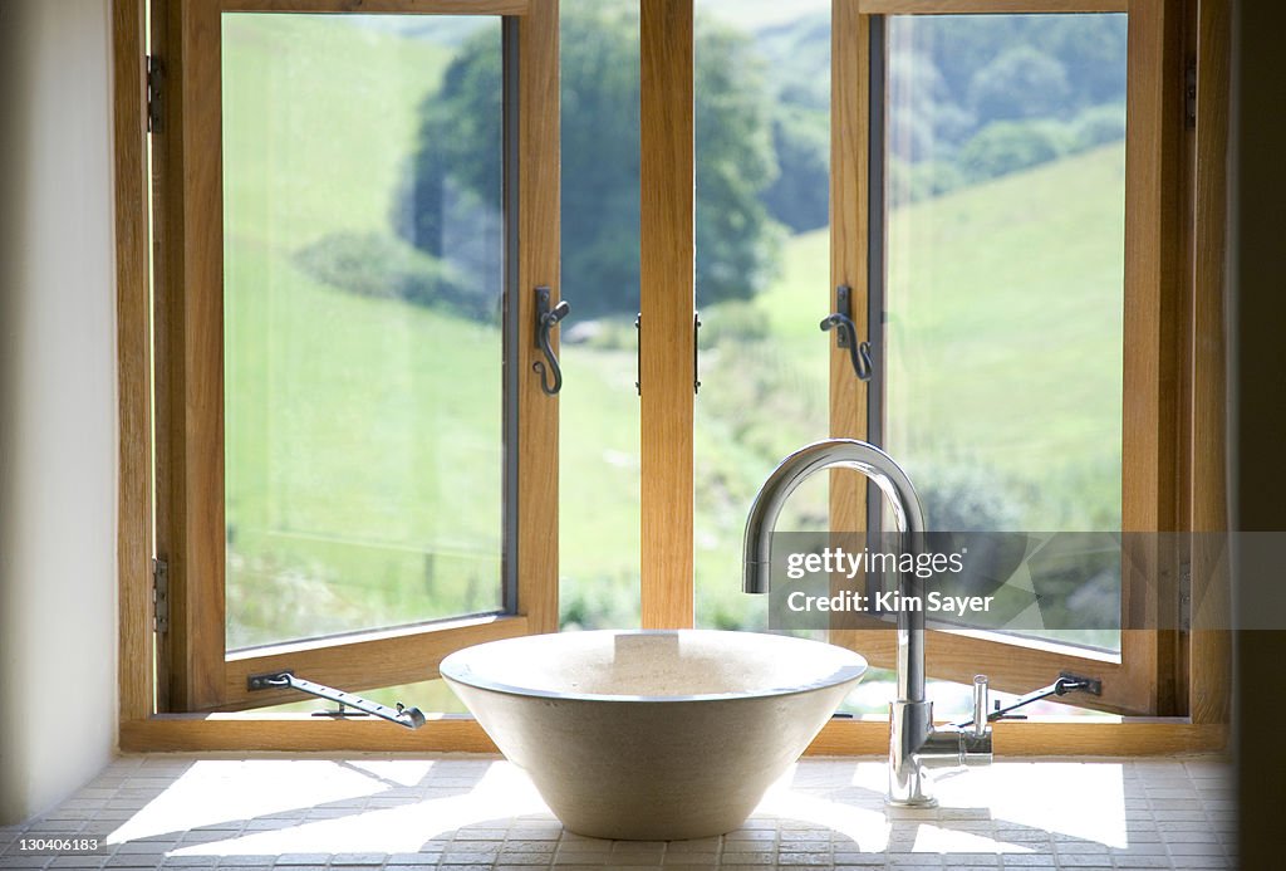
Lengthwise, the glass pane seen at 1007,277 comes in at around two feet.
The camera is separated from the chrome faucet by seven feet.
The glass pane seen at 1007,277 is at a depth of eight feet.
